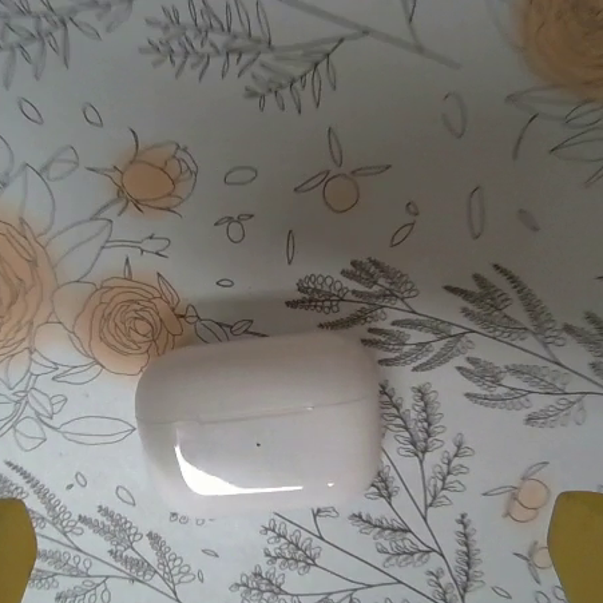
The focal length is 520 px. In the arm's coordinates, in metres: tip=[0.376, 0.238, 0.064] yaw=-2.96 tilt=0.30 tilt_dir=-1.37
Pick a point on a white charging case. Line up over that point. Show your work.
White charging case: pixel (257, 424)
Going straight down, the gripper lands at: (291, 451)
Gap right in the image: about -0.008 m
Gap up in the image: about 0.007 m
Image right, in the arm's axes = (cos(yaw), sin(yaw)) = (cos(-2.96), sin(-2.96)) = (-0.984, -0.181)
Image up, in the arm's axes = (-sin(yaw), cos(yaw)) = (0.181, -0.984)
Move = gap right * image right + gap up * image up = -0.008 * (-0.984, -0.181) + 0.007 * (0.181, -0.984) = (0.009, -0.005) m
Target = tip + move = (0.376, 0.238) + (0.009, -0.005) = (0.385, 0.233) m
Length of the move = sqrt(0.009^2 + (-0.005)^2) = 0.010 m
Lined up before moving (within 0.02 m)? 0.010 < 0.02, so yes
